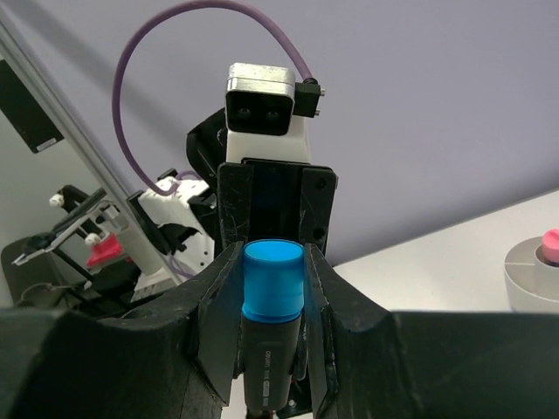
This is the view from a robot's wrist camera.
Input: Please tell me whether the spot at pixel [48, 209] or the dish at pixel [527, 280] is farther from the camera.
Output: the spot at pixel [48, 209]
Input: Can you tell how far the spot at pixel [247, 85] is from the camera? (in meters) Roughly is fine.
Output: 0.20 m
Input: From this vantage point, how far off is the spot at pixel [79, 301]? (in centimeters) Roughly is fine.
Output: 262 cm
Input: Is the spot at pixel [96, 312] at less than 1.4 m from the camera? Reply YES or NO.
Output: NO
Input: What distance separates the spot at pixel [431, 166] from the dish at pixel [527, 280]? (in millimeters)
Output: 343 mm
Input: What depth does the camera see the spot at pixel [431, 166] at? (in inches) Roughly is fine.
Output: 32 in
